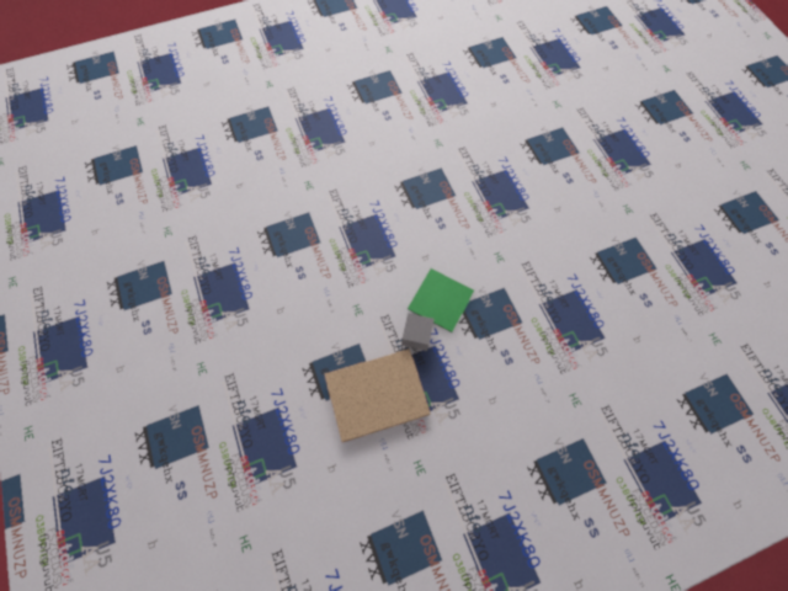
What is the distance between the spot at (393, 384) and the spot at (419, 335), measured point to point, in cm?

6.0

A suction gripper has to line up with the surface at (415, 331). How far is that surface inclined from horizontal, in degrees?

0

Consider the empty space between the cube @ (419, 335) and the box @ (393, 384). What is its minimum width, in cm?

0.5

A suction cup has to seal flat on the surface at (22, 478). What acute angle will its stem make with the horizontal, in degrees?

90

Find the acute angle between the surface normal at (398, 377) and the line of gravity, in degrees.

0

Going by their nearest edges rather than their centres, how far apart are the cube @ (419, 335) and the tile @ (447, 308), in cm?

0.4

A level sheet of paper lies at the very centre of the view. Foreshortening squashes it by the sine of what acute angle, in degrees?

70

